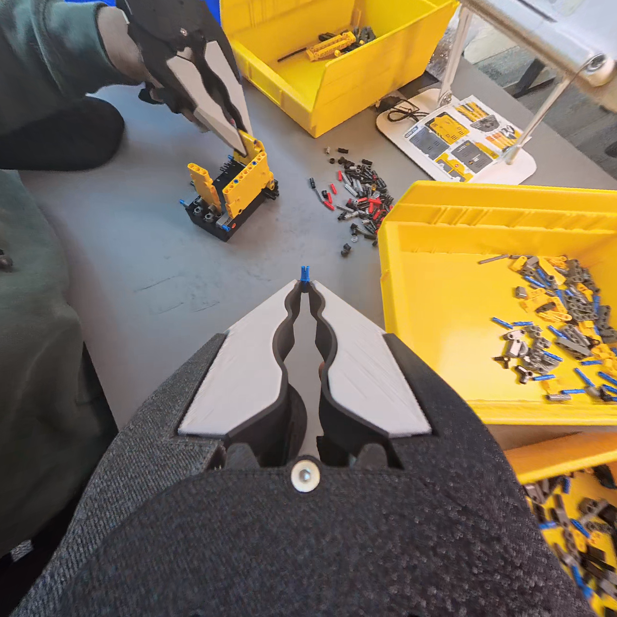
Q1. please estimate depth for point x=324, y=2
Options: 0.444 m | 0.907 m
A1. 0.444 m

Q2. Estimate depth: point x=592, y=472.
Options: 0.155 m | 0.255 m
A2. 0.255 m

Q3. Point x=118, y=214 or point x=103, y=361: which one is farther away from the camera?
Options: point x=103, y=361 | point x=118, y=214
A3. point x=118, y=214

